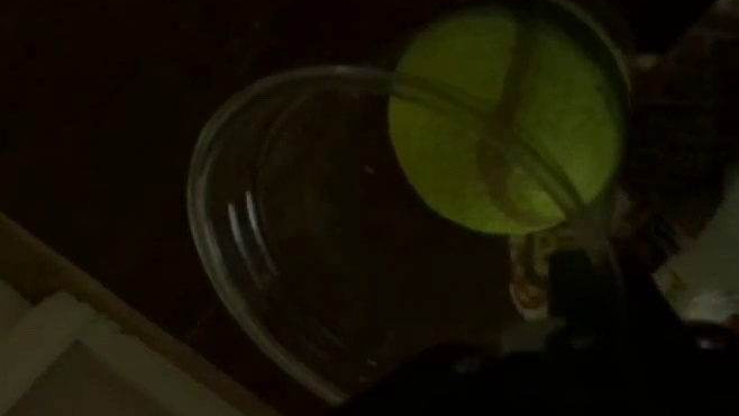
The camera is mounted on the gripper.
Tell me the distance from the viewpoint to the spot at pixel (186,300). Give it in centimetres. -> The spot at pixel (186,300) sits about 50.6 centimetres away.
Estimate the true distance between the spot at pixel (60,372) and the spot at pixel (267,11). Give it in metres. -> Straight line: 1.666 metres.
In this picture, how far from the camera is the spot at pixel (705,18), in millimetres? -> It's about 226 millimetres away.
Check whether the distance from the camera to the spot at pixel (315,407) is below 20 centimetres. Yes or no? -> No
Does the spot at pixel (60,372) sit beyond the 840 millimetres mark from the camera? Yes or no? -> Yes
